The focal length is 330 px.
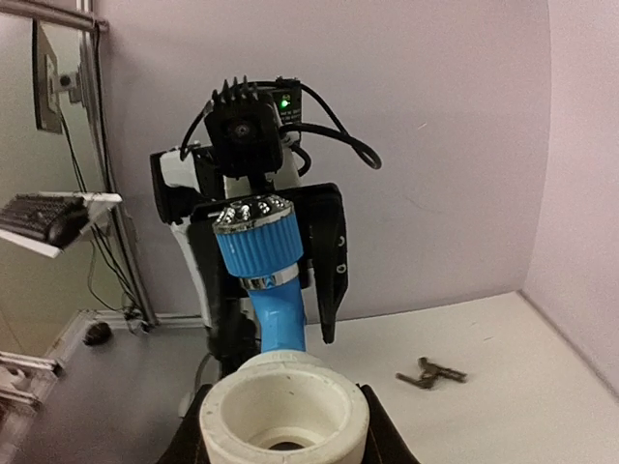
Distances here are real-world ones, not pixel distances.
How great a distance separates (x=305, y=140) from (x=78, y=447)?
75.9 cm

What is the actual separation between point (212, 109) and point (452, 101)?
0.646 meters

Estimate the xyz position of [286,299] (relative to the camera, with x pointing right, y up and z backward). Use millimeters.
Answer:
(-6, -27, -136)

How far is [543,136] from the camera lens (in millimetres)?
674

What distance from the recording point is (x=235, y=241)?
0.133 metres

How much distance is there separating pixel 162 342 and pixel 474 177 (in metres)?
0.847

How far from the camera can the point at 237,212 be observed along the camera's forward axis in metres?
0.139

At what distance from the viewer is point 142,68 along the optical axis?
0.568m

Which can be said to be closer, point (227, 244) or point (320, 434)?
point (320, 434)

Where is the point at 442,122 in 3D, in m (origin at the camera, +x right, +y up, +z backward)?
(0.304, 0.240, -0.654)

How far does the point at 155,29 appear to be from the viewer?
1.768 ft

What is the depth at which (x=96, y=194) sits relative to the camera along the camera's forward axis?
0.627 metres

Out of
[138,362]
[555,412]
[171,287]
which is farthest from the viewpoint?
[171,287]

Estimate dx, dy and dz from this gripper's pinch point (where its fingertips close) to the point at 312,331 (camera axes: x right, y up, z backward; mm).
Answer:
(23, -183, -678)

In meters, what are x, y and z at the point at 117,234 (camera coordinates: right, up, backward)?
(-0.424, -0.004, -0.686)

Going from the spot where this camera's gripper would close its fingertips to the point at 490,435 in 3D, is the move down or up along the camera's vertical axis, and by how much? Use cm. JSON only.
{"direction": "down", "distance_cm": 30.1}

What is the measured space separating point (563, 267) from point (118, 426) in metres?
1.072

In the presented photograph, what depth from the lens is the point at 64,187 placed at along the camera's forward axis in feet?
2.557

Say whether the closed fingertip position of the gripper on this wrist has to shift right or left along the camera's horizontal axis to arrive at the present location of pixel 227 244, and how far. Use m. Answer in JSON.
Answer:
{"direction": "left", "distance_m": 0.033}

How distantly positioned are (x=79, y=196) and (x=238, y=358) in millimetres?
492

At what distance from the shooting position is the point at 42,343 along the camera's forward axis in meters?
1.228

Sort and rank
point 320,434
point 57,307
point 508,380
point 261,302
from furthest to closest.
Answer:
point 57,307
point 508,380
point 261,302
point 320,434

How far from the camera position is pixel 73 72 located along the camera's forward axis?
1.717 ft

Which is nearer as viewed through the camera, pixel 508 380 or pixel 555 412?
pixel 555 412

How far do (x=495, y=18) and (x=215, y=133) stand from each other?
75.5cm

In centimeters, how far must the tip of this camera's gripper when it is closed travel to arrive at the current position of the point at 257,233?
6.6

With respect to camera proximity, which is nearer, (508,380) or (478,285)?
(508,380)
